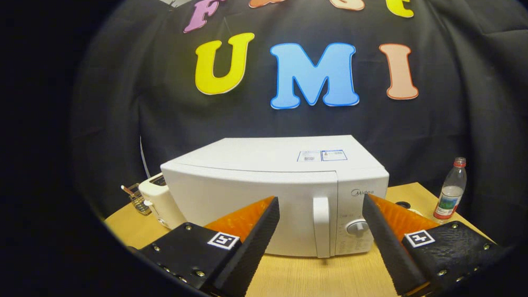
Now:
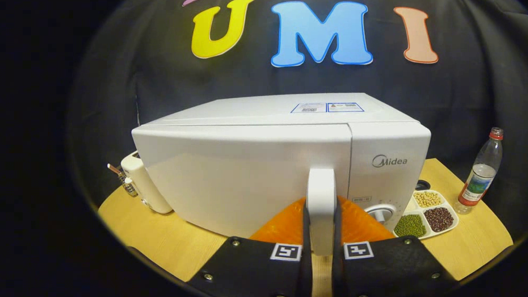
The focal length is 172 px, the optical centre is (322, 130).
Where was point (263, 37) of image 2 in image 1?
[263, 77]
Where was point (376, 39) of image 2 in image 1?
[362, 79]
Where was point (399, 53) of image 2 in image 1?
[383, 91]
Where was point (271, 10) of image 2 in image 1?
[270, 52]
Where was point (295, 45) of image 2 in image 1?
[292, 88]
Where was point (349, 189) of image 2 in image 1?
[338, 210]
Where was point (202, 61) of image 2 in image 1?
[206, 96]
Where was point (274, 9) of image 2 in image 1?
[272, 51]
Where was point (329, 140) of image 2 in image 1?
[325, 183]
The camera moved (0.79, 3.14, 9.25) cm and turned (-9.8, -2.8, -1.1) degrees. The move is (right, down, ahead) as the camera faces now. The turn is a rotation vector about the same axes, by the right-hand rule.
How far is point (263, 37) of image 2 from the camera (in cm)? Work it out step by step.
In image 1: (263, 77)
Lens distortion: too large to triangulate
Depth ~ 49.6 cm
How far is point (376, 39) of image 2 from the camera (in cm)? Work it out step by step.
In image 1: (362, 79)
Lens distortion: too large to triangulate
Depth ~ 49.6 cm
